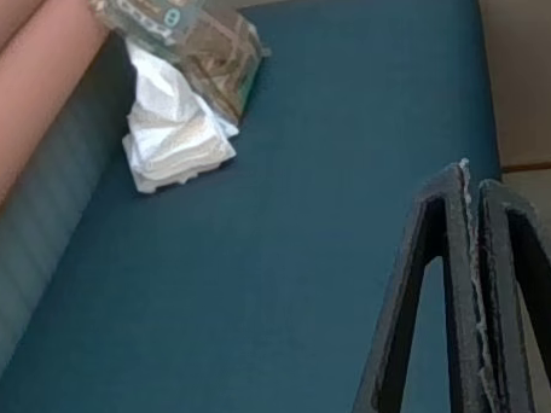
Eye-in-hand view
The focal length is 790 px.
Operator: What's the z-distance of the spot at pixel (267, 63) from the camera? Report lengths in inches. Round it.
Robot: 52
Operator: What's the z-distance of the spot at pixel (146, 56) from the camera? Report lengths in inches. Round it.
Robot: 44
Operator: What's the z-distance of the spot at pixel (225, 157) from the camera? Report lengths in inches. Round it.
Robot: 44
Operator: What's the z-distance of the spot at pixel (314, 396) from the camera? Report lengths in inches. Round it.
Robot: 30
Operator: What's the z-distance of the spot at pixel (144, 320) from the camera? Report lengths in inches. Round it.
Robot: 36
Operator: What's the z-distance of the spot at pixel (104, 34) from the camera? Report lengths in inches. Round it.
Robot: 44
